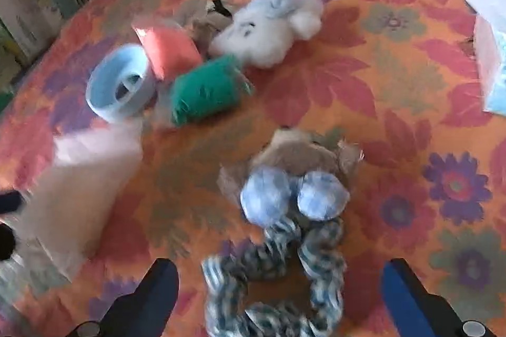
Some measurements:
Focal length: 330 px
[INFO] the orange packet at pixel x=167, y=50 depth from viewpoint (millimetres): 216
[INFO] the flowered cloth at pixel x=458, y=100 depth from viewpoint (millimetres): 188
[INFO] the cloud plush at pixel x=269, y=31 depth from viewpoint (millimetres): 214
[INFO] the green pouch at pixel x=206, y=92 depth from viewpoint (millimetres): 198
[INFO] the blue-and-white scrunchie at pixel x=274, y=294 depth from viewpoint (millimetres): 145
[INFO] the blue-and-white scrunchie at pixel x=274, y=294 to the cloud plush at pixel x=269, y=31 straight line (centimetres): 17.3
